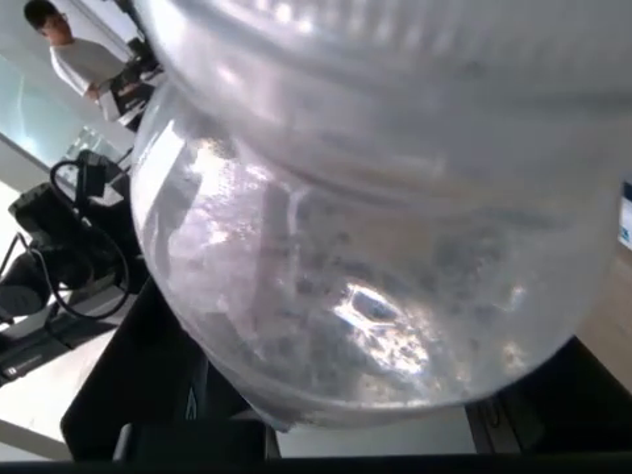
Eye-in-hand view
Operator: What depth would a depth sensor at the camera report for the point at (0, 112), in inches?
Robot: Roughly 140.9 in from the viewpoint.
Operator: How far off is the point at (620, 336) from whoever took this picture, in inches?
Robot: Roughly 15.0 in.
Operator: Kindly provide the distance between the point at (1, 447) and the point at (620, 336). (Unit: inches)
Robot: 77.2 in or so.
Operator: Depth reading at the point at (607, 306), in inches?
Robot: Somewhere near 15.9 in.
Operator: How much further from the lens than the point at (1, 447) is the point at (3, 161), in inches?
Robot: by 68.8 in
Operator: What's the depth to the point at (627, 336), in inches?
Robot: Around 14.9 in.
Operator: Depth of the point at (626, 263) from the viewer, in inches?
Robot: That's 16.4 in.
